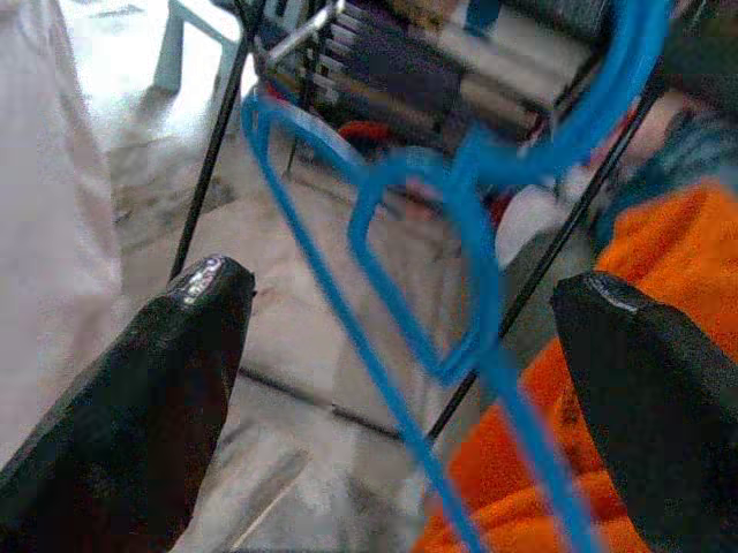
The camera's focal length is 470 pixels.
<question>Which sits closer to the camera, pixel (354, 431) or pixel (615, 396), in this frame?</question>
<answer>Pixel (615, 396).</answer>
<question>Which sits closer to the camera, pixel (562, 234) or pixel (293, 363), in this frame?</question>
<answer>Pixel (562, 234).</answer>
<question>Which sits closer to the camera, pixel (231, 499) or pixel (238, 313), in this frame?</question>
<answer>Pixel (238, 313).</answer>
<question>How long would a straight line from pixel (615, 396) to pixel (562, 234) be?</question>
<answer>27.6 inches.</answer>
<question>If I'm looking through this camera, how far away is pixel (360, 468)?</question>
<answer>33.7 inches.</answer>
